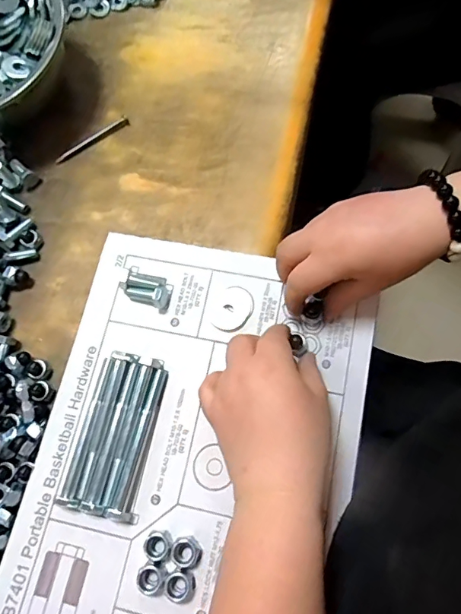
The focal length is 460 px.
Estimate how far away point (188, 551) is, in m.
0.30
